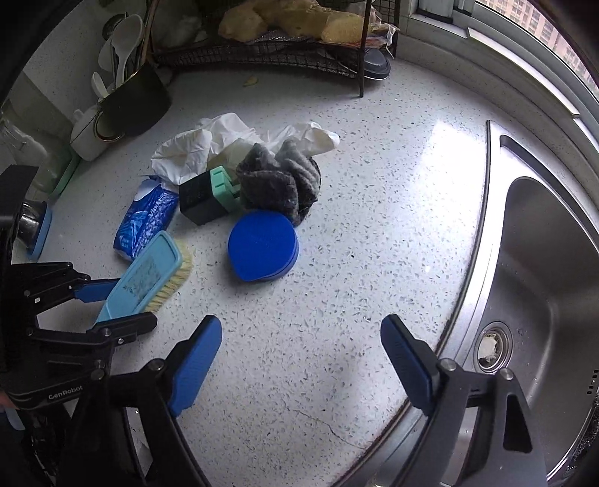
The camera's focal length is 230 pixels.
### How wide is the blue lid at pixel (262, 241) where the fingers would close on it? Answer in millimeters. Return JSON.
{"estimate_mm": 45}

